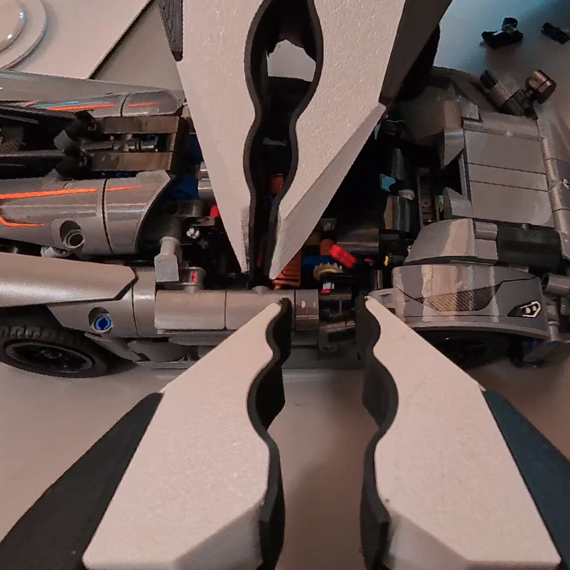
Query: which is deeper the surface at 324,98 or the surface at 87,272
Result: the surface at 87,272
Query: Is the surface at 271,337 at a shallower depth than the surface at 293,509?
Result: yes
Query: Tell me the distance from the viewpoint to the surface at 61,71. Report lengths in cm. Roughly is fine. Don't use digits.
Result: thirty centimetres
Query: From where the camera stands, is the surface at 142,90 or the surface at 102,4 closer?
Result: the surface at 142,90
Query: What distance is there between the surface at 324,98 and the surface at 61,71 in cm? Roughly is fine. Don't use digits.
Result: twenty-three centimetres
